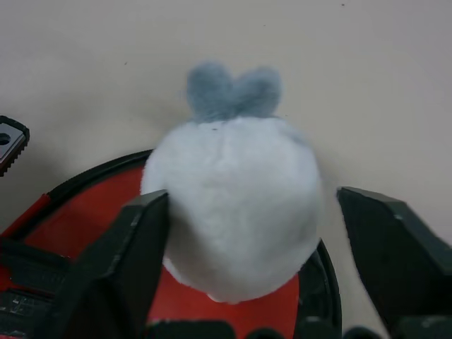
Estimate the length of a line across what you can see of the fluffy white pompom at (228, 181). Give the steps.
Actual size: about 5.2 cm
Edge pixels: (169, 200), (313, 154)
Size in the image = sqrt((313 - 169)^2 + (200 - 154)^2) = 151 px
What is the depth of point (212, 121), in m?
0.095
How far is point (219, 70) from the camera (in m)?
0.101
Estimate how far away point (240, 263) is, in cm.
8.9
